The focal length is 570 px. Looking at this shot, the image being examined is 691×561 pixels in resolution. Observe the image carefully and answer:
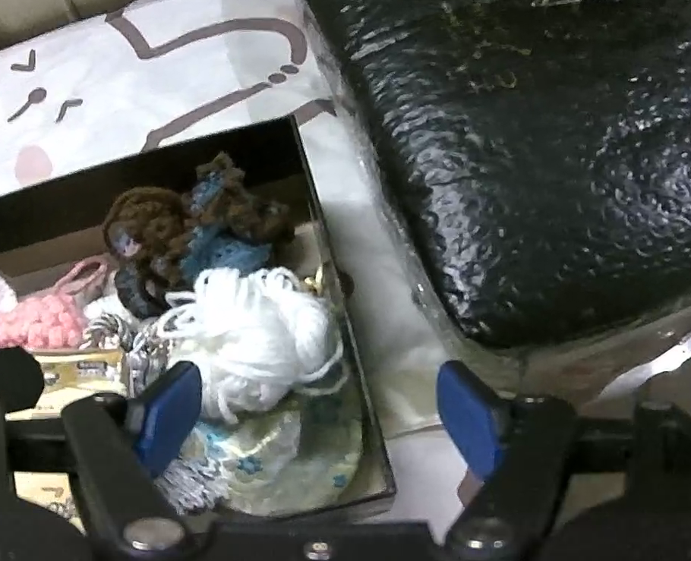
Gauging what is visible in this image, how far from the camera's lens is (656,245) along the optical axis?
208mm

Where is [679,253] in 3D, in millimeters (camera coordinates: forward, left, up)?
(207, -140, 9)

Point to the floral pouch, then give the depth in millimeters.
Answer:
[282,458], 221 millimeters

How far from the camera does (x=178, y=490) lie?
0.228m

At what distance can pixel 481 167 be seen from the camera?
0.230 m

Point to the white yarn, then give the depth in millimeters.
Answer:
[252, 329], 199 millimeters

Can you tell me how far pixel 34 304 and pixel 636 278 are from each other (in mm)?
269

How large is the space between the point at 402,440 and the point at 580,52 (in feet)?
0.672

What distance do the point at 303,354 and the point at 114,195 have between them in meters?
0.142

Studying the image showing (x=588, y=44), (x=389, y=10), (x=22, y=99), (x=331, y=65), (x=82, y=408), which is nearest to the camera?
(x=82, y=408)

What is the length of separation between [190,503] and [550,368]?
0.556 ft

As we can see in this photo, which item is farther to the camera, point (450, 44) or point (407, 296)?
point (407, 296)

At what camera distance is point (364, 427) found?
0.235 metres

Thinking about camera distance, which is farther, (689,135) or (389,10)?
(389,10)

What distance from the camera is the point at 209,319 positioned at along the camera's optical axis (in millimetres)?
201

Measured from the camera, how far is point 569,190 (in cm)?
22.0

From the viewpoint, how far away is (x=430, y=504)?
0.243 meters

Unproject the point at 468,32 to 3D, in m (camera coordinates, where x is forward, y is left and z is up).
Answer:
(0.254, -0.061, 0.121)

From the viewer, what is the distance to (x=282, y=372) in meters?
0.201
